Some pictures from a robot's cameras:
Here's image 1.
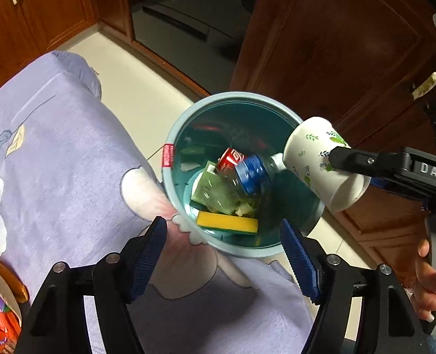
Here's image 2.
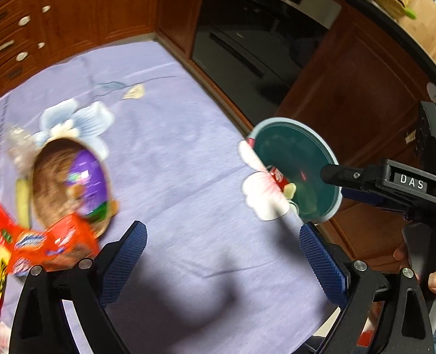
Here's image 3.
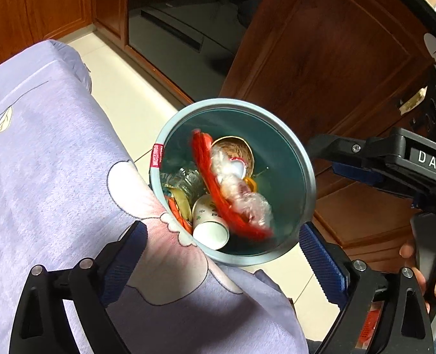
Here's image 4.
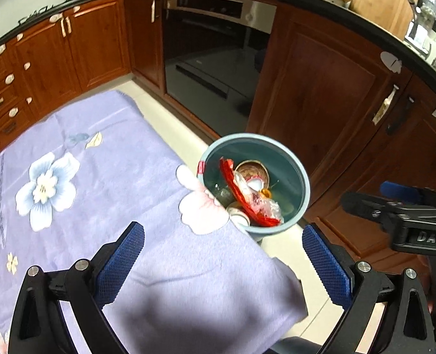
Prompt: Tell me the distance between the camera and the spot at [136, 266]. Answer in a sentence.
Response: The camera is separated from the spot at [136, 266] by 21.8 centimetres.

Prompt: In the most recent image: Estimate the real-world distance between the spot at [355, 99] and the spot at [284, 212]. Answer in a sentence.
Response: The distance from the spot at [355, 99] to the spot at [284, 212] is 33.6 centimetres.

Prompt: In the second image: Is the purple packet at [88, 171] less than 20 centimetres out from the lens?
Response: Yes.

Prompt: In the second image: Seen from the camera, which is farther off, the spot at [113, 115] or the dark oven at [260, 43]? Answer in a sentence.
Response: Of the spot at [113, 115] and the dark oven at [260, 43], the more distant from the viewpoint is the dark oven at [260, 43].

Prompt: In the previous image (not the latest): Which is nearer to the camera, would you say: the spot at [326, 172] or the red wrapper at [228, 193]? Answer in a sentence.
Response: Between the spot at [326, 172] and the red wrapper at [228, 193], the one closer to the camera is the red wrapper at [228, 193].

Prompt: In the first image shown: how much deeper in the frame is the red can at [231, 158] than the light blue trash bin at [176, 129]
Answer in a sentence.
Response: From the camera, the red can at [231, 158] is more distant than the light blue trash bin at [176, 129] by 14.9 centimetres.

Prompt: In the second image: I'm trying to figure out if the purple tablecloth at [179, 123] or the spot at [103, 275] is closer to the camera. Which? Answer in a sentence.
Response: Between the purple tablecloth at [179, 123] and the spot at [103, 275], the lens is nearest to the spot at [103, 275].

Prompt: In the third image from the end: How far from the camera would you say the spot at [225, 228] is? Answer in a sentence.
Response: The image puts the spot at [225, 228] at a depth of 21.8 centimetres.

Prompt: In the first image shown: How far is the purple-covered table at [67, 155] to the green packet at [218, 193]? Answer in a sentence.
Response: The vector from the purple-covered table at [67, 155] to the green packet at [218, 193] has a length of 29.7 centimetres.

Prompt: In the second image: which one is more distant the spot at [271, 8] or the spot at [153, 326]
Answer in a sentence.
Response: Out of the spot at [271, 8] and the spot at [153, 326], the one further from the camera is the spot at [271, 8].

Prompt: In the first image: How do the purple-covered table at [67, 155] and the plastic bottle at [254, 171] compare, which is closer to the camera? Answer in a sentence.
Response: Between the purple-covered table at [67, 155] and the plastic bottle at [254, 171], the lens is nearest to the purple-covered table.

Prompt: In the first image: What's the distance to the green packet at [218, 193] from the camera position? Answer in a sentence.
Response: The image puts the green packet at [218, 193] at a depth of 40.7 centimetres.

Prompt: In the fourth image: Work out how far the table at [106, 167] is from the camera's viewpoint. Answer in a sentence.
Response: From the lens, the table at [106, 167] is about 29.5 centimetres away.

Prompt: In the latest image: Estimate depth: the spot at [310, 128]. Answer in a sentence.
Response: The camera is separated from the spot at [310, 128] by 51.4 centimetres.

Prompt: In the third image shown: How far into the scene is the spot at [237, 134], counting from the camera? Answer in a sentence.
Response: The spot at [237, 134] is at a depth of 35.0 centimetres.

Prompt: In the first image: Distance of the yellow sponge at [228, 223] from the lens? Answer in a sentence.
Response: The depth of the yellow sponge at [228, 223] is 34.8 centimetres.

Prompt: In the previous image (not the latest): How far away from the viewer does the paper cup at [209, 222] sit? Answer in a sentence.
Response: By my estimate, the paper cup at [209, 222] is 28.0 centimetres from the camera.

